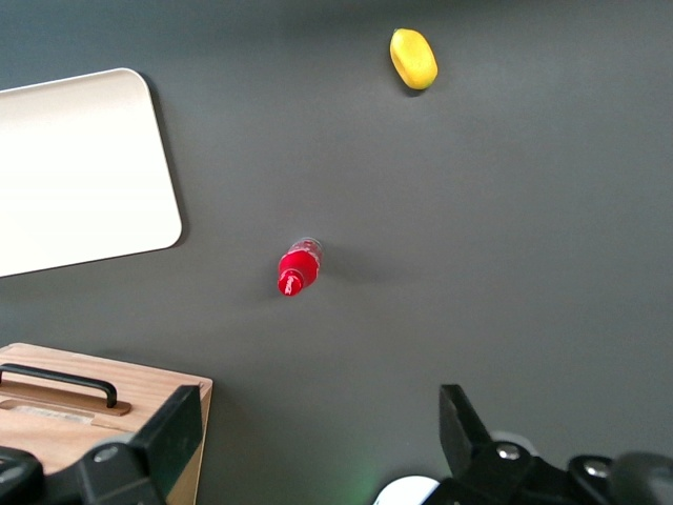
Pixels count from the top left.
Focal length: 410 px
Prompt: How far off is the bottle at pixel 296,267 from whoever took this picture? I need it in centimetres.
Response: 49.4

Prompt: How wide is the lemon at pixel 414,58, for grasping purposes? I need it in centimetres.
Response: 5.3

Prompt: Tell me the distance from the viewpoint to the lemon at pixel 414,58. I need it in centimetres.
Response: 53.7

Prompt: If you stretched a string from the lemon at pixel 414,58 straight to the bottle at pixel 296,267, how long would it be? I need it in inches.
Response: 12.6

